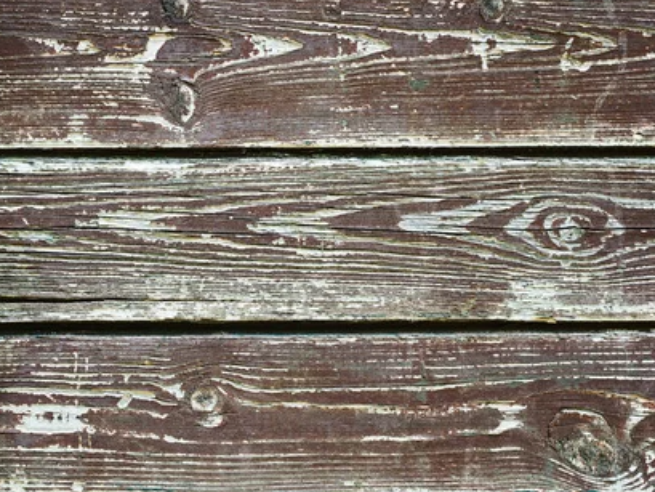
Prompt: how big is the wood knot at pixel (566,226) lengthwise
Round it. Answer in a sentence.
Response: Based on the photo, the length of the wood knot at pixel (566,226) is estimated at 9 cm.

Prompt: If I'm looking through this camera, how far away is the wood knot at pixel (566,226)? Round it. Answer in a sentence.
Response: In camera coordinates, the wood knot at pixel (566,226) has a depth of 112 cm.

